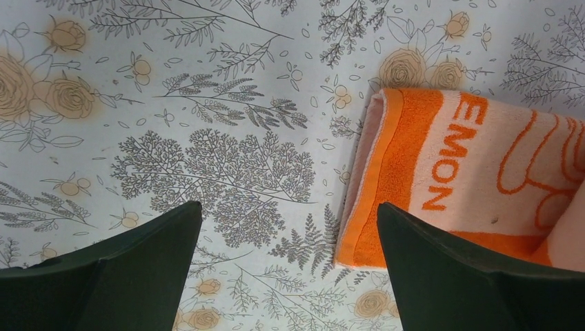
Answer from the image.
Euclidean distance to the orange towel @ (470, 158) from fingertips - 19.7 centimeters.
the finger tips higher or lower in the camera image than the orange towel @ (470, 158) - Lower.
